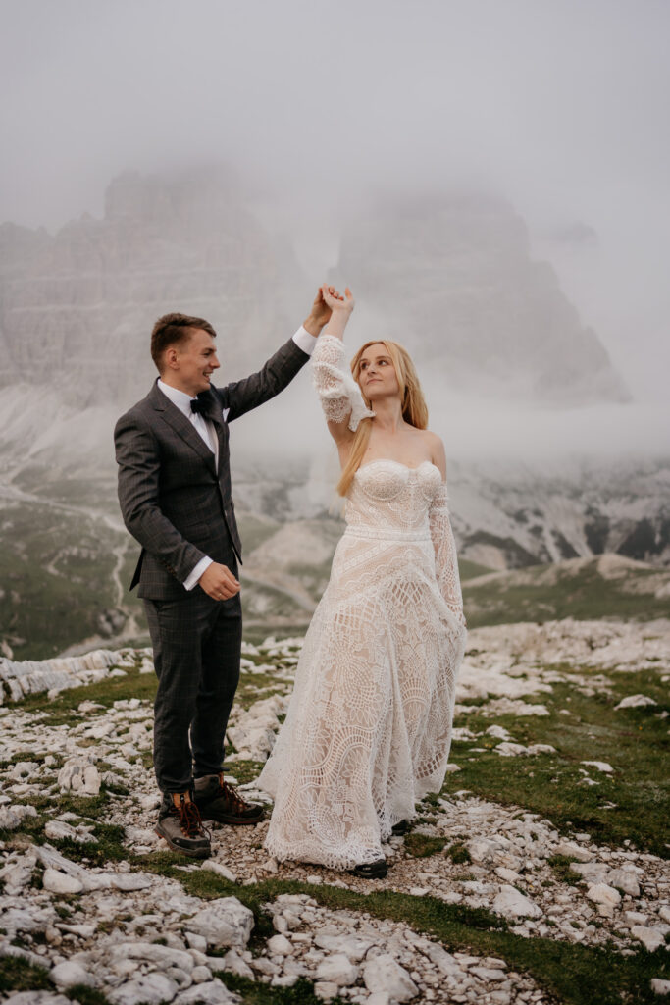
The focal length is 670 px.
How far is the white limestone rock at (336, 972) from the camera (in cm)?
387.1
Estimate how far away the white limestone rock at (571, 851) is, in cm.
638.3
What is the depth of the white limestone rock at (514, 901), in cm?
527.0
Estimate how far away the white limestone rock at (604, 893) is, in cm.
546.5
